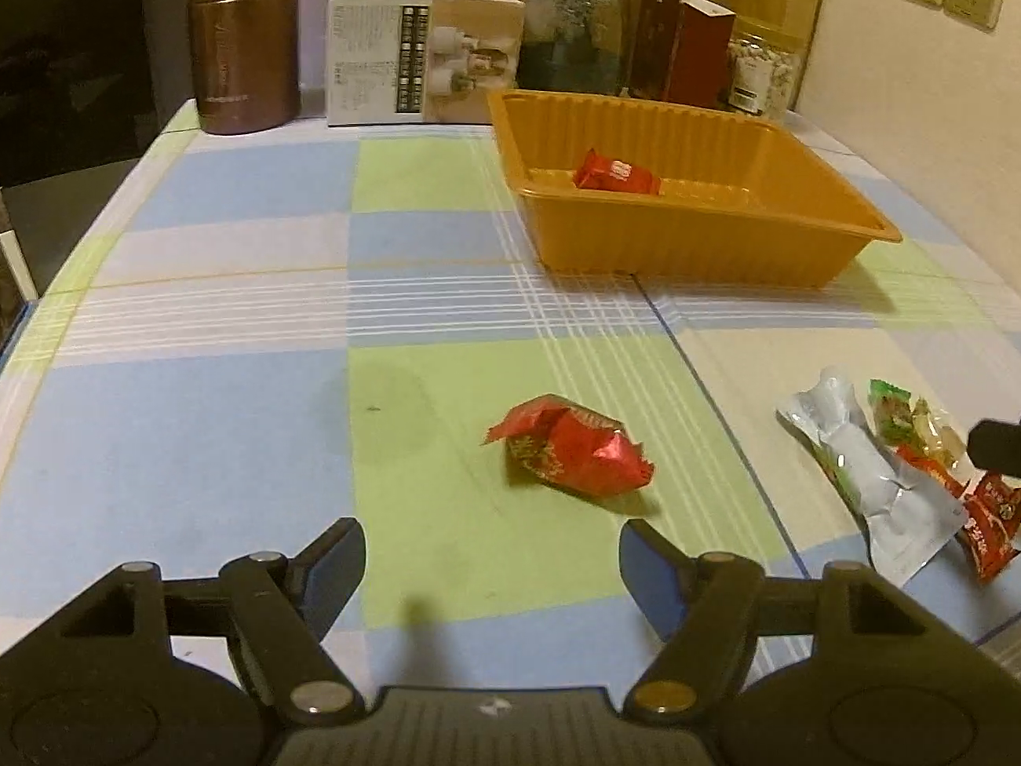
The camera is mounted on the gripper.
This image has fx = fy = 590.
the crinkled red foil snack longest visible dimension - 2.4 inches
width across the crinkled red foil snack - 1.4 inches
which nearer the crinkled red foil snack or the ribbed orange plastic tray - The crinkled red foil snack
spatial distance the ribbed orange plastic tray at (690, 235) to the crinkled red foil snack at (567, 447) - 7.1 inches
